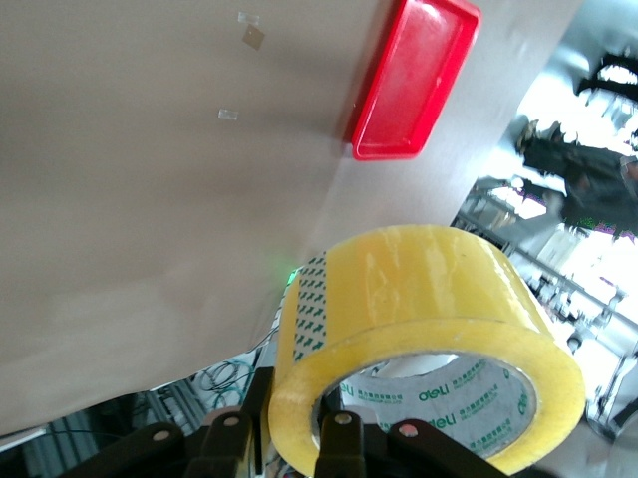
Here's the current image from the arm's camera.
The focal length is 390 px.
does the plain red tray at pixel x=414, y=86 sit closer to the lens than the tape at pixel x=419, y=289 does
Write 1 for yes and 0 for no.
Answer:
0
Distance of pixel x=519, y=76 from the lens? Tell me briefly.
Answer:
Looks like 45.4 inches.
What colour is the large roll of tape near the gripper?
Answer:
The large roll of tape is yellow.
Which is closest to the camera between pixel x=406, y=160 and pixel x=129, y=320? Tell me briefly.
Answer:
Going with pixel x=129, y=320.
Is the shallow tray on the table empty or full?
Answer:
The tray is empty.
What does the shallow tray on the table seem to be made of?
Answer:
The tray seems to be made of plastic.
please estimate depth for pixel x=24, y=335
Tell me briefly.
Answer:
Looks like 22.3 inches.
